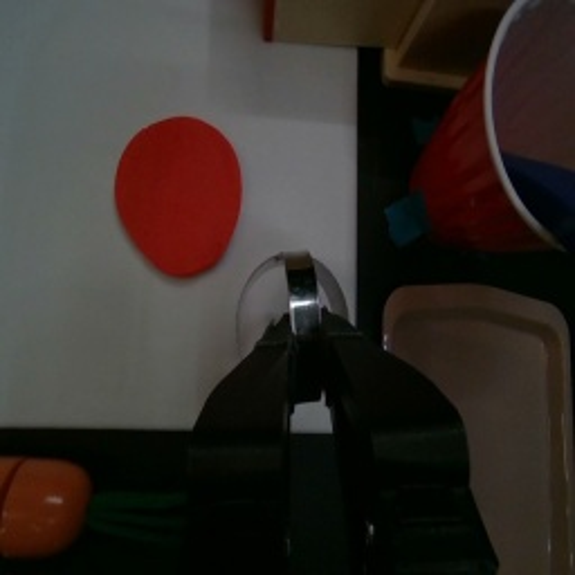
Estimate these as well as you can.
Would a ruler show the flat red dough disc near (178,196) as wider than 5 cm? yes
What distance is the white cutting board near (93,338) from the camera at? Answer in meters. around 0.213 m
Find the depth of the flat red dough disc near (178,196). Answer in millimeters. around 218 mm
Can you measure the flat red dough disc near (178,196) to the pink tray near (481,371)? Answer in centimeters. around 22.0 cm
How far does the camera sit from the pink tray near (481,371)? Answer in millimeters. around 240 mm
